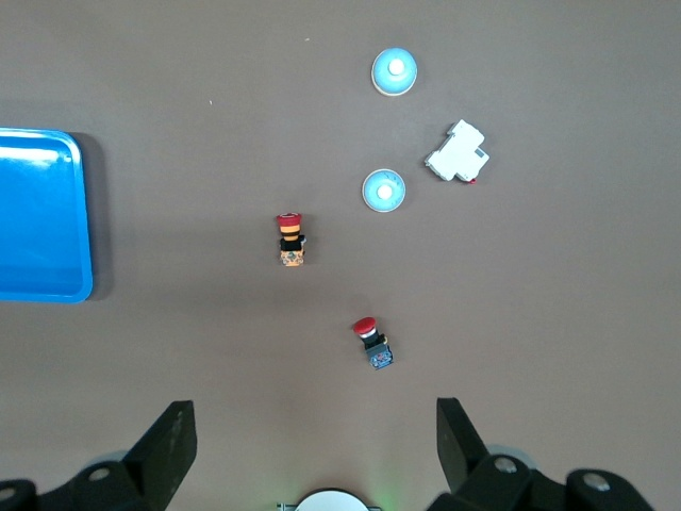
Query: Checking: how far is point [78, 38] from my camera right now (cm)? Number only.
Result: 59.2
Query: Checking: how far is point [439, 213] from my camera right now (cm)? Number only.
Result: 63.3
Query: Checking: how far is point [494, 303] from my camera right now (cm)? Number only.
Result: 66.0
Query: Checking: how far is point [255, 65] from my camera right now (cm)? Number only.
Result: 59.5
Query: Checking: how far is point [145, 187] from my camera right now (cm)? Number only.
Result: 63.5
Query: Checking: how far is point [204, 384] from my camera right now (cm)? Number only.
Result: 70.4
